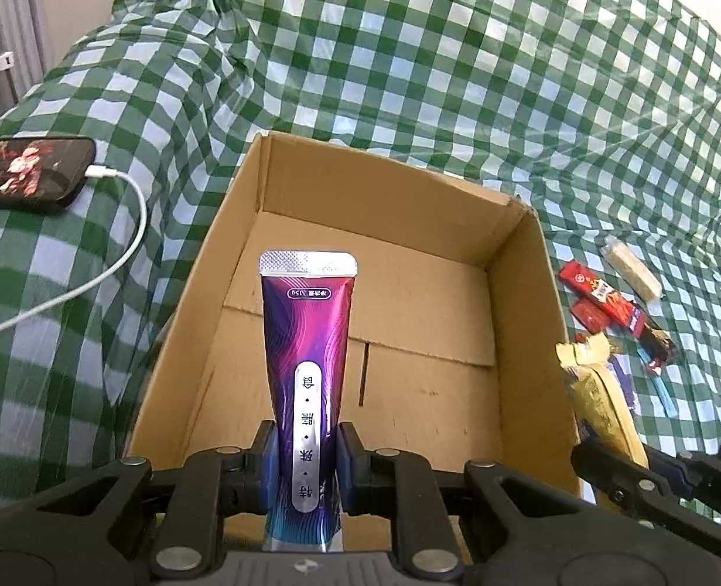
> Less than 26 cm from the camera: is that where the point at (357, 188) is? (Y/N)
N
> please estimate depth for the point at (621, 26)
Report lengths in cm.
53.6 cm
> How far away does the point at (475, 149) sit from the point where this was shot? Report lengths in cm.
64.0 cm
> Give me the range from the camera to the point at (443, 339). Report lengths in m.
0.414 m
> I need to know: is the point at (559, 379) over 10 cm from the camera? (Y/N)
Y
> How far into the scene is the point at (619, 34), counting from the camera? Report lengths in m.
0.547 m
